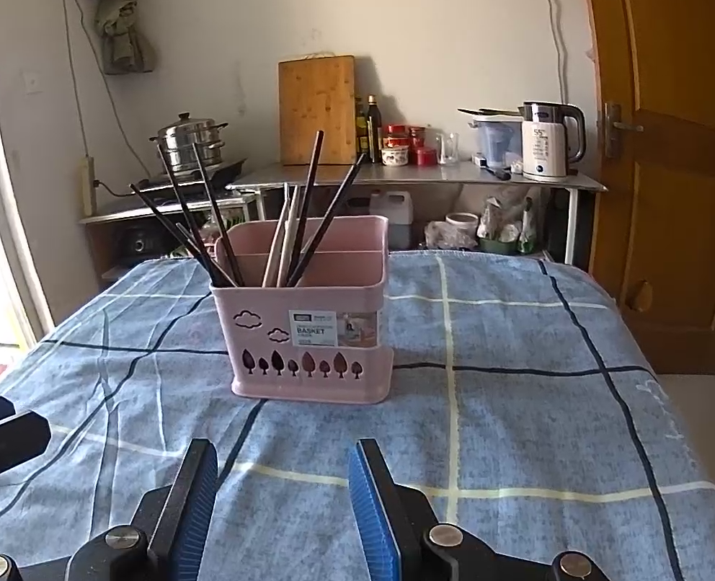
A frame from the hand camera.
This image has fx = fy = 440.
distance camera the point at 332,66
Options: 2.374 m | 1.574 m
1.574 m
Would you say the point at 591,375 lies more than 0.51 m from where the camera is?
Options: Yes | No
No
Depth-wise, the point at 333,412 or the point at 476,96: which comes first?
Options: the point at 333,412 | the point at 476,96
the point at 333,412
What is the distance between the camera and the point at 60,484?
Options: 0.275 m | 0.471 m
0.275 m
